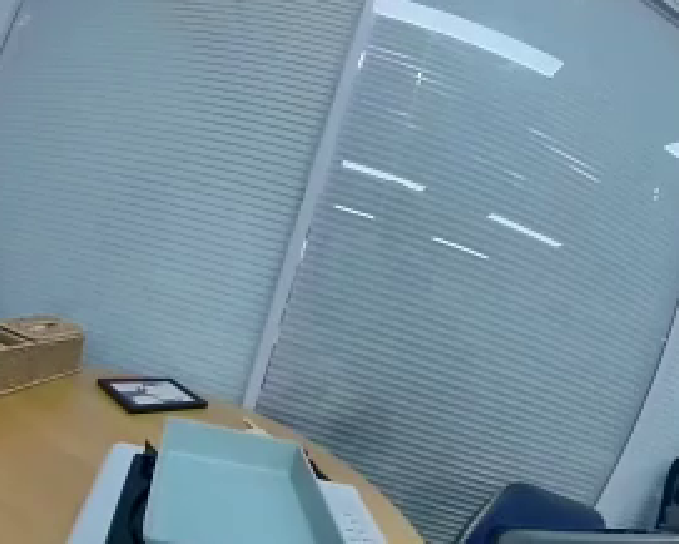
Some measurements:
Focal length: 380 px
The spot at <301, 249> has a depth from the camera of 90.5cm.
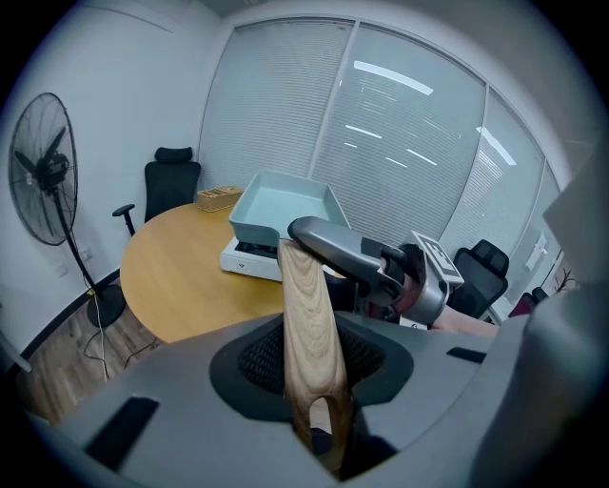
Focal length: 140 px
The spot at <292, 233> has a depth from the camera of 11.9cm.
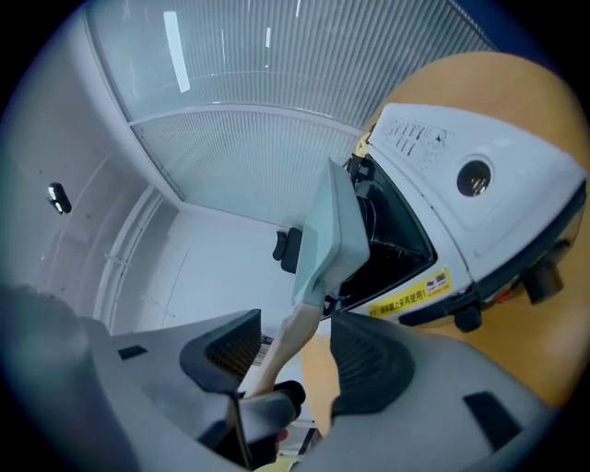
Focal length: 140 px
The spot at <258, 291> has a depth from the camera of 147.5cm.
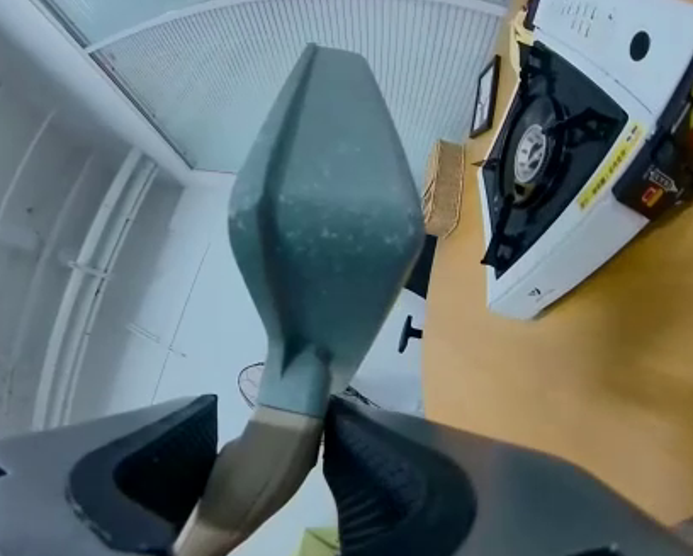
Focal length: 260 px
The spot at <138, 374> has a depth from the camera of 155.7cm.
